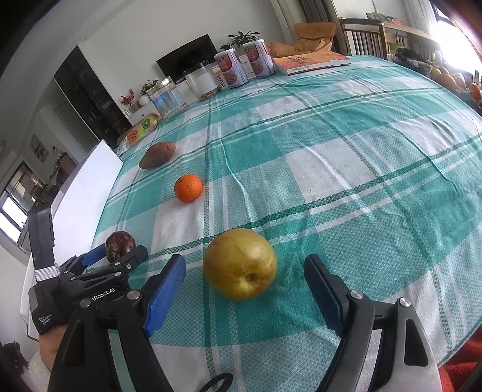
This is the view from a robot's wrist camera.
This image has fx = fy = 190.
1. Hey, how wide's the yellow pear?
Around 4.5 centimetres across.
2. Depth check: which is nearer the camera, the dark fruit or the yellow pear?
The yellow pear is closer to the camera.
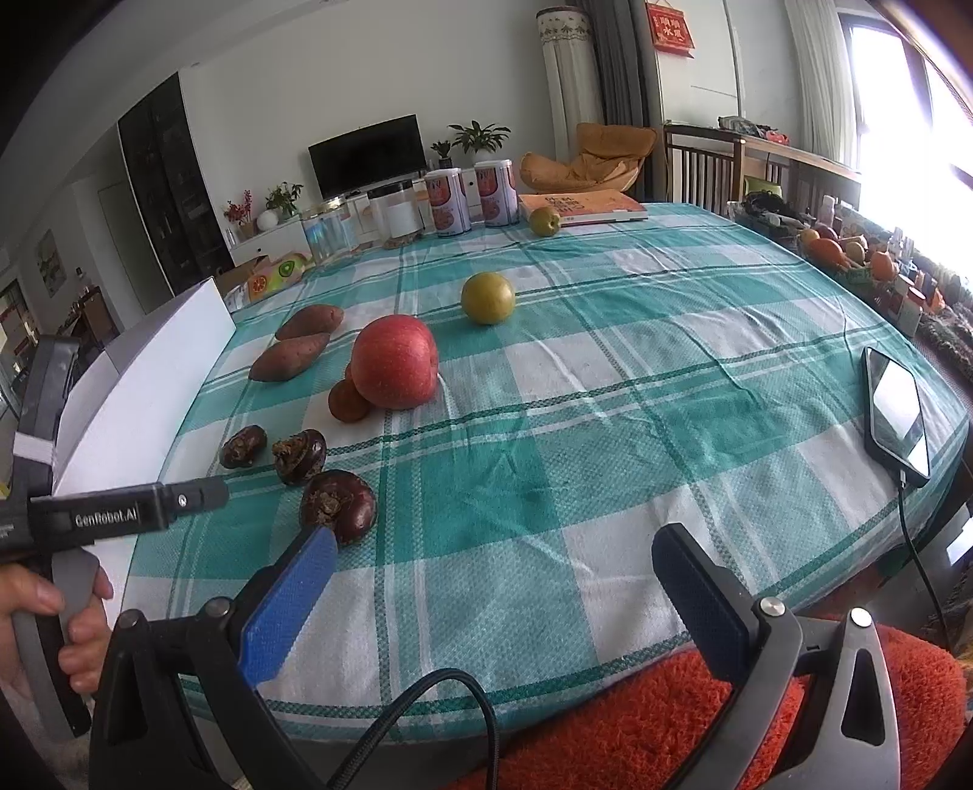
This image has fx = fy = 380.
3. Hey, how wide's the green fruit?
Around 5.0 centimetres across.
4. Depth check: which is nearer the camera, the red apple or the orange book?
The red apple is closer to the camera.
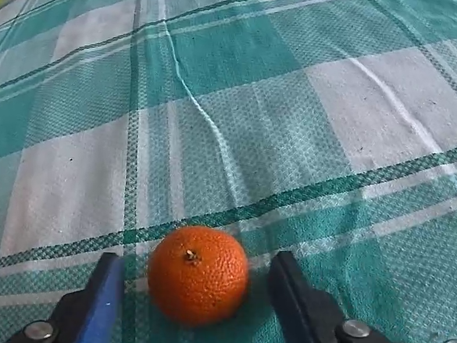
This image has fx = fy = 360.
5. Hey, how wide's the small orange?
Around 3.3 centimetres across.
